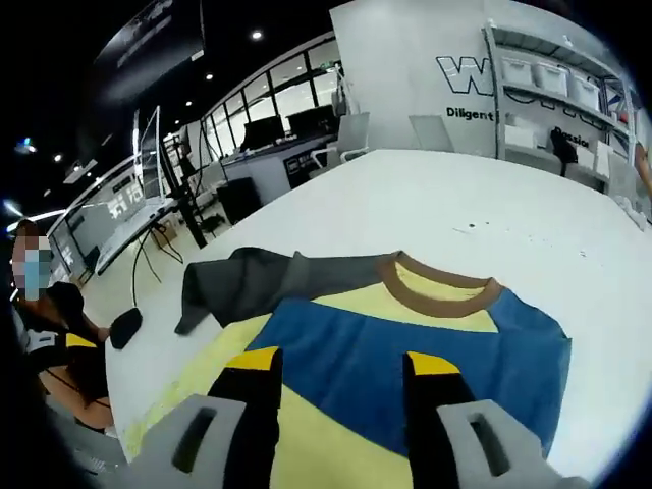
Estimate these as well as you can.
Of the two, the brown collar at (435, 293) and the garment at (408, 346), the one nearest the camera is the garment.
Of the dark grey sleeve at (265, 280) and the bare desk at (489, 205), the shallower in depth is the dark grey sleeve.
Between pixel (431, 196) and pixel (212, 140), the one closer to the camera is pixel (431, 196).
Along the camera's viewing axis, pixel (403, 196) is 16.6 inches out.
